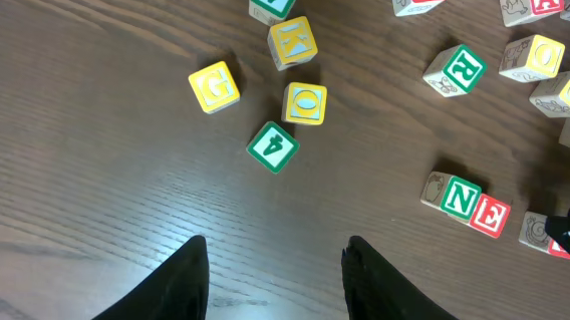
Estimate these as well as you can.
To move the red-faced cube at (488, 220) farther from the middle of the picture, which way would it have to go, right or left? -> right
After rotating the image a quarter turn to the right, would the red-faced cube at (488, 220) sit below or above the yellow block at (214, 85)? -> below
